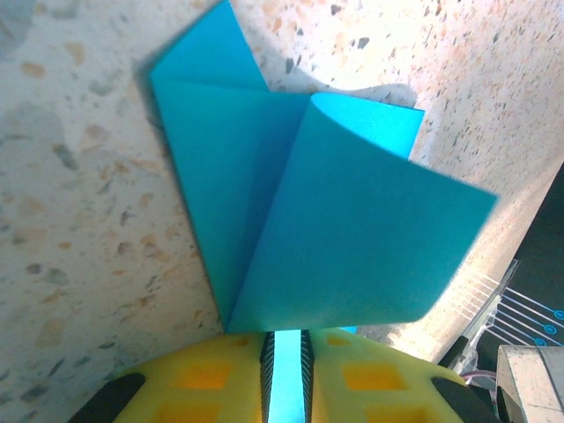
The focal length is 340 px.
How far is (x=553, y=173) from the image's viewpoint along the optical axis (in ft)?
1.348

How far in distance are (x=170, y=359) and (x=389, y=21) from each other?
0.281 ft

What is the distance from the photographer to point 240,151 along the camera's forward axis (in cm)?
5.7

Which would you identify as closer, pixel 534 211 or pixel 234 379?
pixel 234 379

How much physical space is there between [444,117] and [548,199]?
0.523 metres

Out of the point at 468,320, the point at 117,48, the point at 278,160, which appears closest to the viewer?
the point at 117,48

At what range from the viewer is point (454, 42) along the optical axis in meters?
0.099

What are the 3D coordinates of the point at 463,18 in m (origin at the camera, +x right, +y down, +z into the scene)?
(0.052, -0.055, 0.097)

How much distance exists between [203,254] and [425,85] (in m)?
0.079

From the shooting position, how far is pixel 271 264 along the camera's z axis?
0.218 ft

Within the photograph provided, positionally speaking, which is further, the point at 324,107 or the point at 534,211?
the point at 534,211

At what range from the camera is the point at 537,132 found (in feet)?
0.779

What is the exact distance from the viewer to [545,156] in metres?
0.306

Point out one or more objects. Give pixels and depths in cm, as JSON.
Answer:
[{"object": "paper", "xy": [335, 229], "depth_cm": 5.8}]

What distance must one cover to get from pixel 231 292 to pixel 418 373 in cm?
3.9

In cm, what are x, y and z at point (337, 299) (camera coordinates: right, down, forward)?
(1.0, 1.6, 6.4)

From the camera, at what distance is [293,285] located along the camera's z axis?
0.065m

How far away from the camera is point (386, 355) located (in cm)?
7.0
